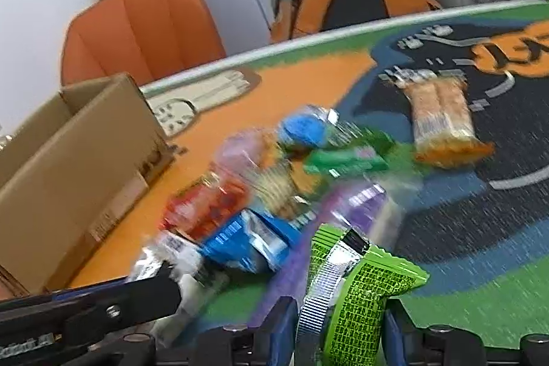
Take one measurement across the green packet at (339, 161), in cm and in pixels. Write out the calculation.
True span ≈ 5.2 cm
Edge pixels: (303, 165), (383, 158)
Span in the image = √((383 - 303)² + (165 - 158)²) = 80 px
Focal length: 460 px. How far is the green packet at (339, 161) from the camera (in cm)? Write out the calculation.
Distance = focal length · true span / span in the image = 460 · 5.2 / 80 = 29.9 cm
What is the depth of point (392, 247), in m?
0.253
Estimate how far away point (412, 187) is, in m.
0.265
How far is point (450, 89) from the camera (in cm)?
31.5
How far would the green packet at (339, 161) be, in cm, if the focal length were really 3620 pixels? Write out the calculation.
Distance = focal length · true span / span in the image = 3620 · 5.2 / 80 = 235.3 cm
